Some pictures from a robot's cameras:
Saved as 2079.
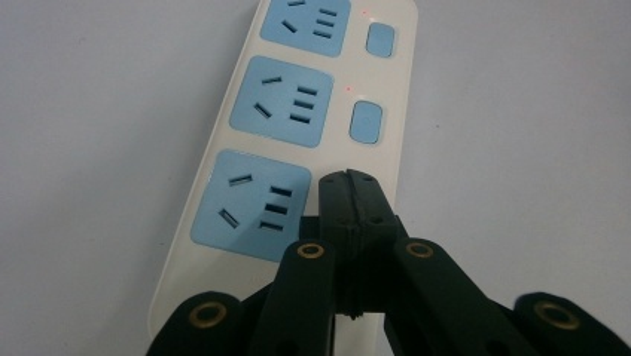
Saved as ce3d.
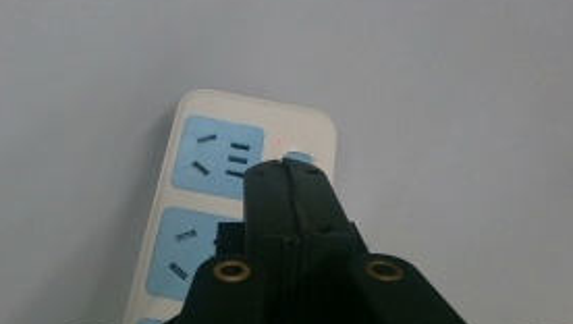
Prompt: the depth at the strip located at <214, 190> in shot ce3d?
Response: about 17.7 cm

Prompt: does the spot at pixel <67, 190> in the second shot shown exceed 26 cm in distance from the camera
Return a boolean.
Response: false

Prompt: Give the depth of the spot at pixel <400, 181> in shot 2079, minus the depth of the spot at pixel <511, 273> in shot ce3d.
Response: -6.9 cm

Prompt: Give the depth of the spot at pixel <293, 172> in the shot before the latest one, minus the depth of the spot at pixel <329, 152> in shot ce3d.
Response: -8.0 cm

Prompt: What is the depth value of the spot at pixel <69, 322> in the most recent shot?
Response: about 17.4 cm

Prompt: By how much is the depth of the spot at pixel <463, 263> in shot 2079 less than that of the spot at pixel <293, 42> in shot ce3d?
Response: 10.9 cm

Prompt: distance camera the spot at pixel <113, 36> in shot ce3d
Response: about 23.2 cm

